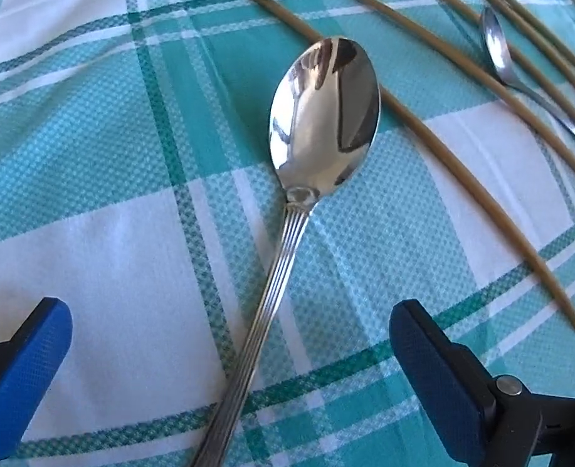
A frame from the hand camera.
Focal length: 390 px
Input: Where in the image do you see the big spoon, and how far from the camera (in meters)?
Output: 323,120, 0.137 m
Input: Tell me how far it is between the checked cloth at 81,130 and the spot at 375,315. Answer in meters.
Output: 0.132 m
